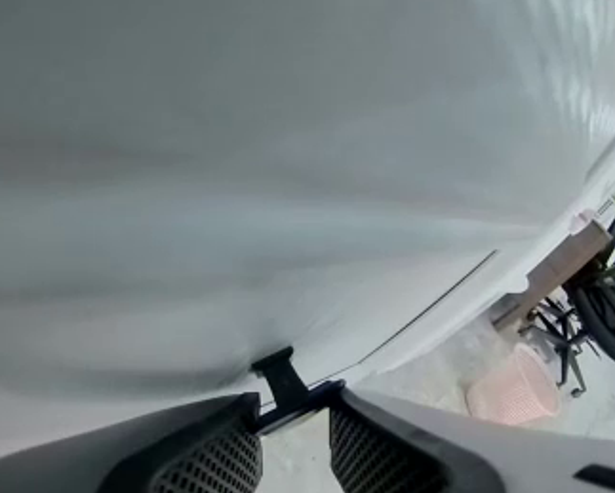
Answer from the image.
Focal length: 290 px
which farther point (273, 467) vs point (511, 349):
point (511, 349)
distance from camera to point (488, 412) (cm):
83.4
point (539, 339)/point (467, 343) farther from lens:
point (539, 339)
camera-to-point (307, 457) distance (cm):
55.9
